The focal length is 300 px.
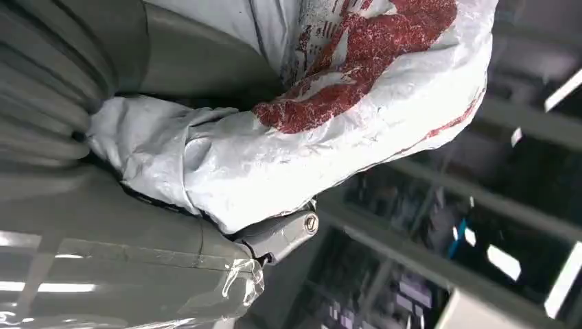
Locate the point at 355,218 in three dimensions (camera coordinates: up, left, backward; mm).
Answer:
(-427, -523, -2415)

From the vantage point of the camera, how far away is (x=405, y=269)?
2.196 m

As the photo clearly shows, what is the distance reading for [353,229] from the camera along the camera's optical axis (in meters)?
2.381

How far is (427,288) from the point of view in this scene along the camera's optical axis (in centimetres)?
211.0

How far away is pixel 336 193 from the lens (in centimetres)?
257.9

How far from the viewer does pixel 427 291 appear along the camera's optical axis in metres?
2.107

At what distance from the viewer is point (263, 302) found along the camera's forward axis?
99.53 inches

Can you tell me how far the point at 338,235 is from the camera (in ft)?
8.022

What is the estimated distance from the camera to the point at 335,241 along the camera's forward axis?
2.444 meters

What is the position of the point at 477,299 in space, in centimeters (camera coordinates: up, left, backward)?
(-89.1, -123.8, -195.9)

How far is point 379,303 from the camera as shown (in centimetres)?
222.2
